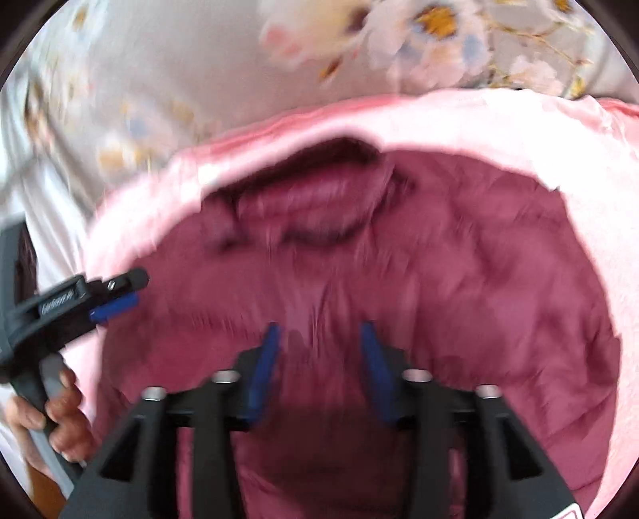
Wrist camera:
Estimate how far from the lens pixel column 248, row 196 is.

28.7cm

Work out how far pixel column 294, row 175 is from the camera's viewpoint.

25.9cm

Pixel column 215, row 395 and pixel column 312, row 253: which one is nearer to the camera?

pixel column 215, row 395

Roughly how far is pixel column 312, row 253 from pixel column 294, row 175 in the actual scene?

11.4cm

